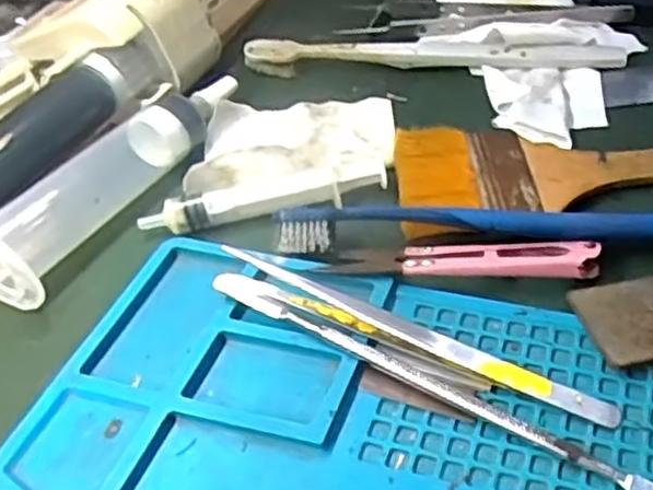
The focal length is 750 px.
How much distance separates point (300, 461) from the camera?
21.7 cm

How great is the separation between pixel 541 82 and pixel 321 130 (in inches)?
4.15

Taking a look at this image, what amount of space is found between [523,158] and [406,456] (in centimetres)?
14.2

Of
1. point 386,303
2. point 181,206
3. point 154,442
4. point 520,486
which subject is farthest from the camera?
point 181,206

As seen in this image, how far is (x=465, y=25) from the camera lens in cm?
39.1

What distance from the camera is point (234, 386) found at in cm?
24.2

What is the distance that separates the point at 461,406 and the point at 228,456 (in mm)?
68

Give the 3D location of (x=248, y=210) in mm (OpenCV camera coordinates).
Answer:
(-29, -13, 296)

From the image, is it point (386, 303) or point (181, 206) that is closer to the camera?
point (386, 303)

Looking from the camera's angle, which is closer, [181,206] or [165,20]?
[181,206]

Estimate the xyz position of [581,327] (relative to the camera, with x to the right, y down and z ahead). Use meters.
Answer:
(0.083, 0.027, 0.238)

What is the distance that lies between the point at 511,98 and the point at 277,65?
0.377ft

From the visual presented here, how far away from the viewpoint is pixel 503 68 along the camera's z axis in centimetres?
35.8

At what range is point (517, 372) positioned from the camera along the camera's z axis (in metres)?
0.22

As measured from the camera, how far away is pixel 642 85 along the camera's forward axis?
33.9 centimetres

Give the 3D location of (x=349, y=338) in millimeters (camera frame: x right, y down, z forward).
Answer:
(8, 29, 239)

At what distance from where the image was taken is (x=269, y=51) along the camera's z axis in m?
0.37

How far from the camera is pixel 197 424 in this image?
229 mm

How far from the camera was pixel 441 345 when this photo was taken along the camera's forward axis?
0.755 ft

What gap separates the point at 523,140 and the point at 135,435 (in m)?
0.19

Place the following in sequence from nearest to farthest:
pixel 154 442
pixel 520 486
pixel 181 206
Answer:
pixel 520 486 → pixel 154 442 → pixel 181 206

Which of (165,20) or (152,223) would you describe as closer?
(152,223)

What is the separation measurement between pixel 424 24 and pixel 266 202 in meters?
0.16
